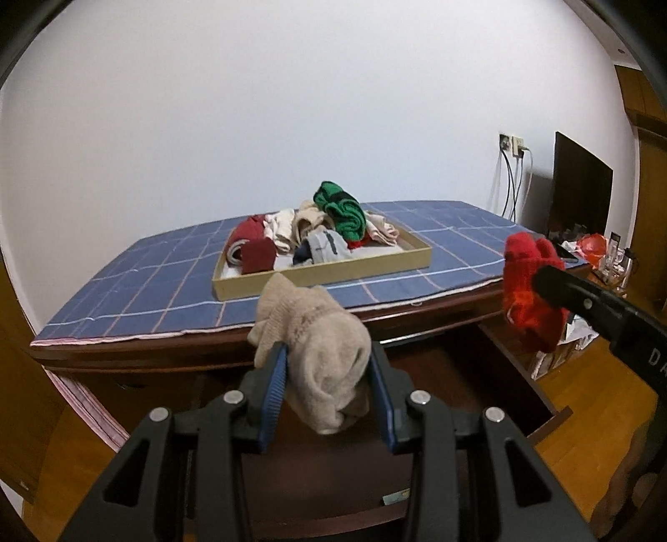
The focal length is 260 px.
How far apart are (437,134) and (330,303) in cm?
89.1

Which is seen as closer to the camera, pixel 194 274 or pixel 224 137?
pixel 194 274

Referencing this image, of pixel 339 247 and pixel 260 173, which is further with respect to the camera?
pixel 260 173

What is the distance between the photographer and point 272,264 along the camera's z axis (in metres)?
0.355

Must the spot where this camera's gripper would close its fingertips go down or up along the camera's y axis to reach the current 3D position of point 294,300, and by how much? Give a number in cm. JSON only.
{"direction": "up", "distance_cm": 2.8}

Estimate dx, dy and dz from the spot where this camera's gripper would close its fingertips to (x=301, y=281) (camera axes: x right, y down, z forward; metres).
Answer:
(-0.033, -0.040, 0.194)

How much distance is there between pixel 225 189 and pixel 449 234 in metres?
0.632

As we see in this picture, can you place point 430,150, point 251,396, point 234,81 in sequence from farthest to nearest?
point 430,150
point 234,81
point 251,396

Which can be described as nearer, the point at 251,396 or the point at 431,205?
the point at 251,396

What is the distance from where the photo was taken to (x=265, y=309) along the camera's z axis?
0.132 metres

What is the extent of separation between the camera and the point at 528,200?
908 mm

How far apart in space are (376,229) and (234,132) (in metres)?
0.546

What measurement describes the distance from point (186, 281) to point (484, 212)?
2.749ft

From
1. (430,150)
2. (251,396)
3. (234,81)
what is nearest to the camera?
(251,396)

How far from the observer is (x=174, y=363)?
0.262 m

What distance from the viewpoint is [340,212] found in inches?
14.54

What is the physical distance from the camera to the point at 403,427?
0.067 m

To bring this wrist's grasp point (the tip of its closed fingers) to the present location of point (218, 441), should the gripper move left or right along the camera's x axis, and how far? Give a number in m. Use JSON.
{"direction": "left", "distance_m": 0.029}

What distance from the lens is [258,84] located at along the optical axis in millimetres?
561

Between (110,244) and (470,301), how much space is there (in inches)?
41.59

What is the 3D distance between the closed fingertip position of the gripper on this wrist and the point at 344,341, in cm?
3.0

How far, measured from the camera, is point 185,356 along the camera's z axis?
258mm

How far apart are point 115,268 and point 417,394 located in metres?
0.675

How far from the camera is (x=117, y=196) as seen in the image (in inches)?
23.97

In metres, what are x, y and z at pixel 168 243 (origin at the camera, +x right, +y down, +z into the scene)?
(-0.423, -0.112, 0.580)

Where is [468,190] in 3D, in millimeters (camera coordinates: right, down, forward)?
(547, -372, 841)

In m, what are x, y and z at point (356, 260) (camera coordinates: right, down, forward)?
(0.037, -0.033, 0.328)
